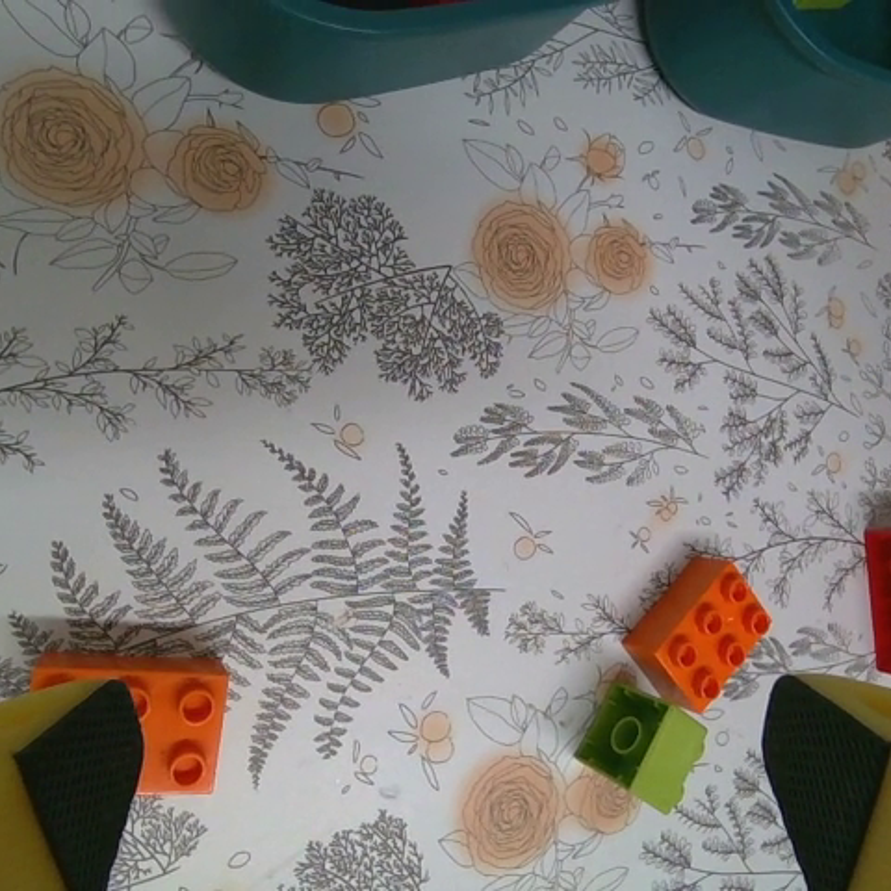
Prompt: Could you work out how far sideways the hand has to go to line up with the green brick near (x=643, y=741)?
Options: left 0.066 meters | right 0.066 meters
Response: right 0.066 meters

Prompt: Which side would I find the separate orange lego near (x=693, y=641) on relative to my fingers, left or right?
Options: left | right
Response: right

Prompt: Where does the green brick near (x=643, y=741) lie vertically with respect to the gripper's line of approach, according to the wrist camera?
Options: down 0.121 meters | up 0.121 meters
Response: down 0.121 meters

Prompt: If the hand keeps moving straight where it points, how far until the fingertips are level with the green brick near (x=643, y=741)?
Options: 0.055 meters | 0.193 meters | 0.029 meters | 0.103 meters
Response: 0.103 meters

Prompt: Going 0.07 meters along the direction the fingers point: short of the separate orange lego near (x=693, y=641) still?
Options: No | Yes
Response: Yes

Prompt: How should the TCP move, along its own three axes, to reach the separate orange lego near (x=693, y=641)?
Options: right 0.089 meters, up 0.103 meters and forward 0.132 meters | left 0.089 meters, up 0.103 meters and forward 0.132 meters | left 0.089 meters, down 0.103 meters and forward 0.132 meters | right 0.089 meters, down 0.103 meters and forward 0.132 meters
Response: right 0.089 meters, down 0.103 meters and forward 0.132 meters

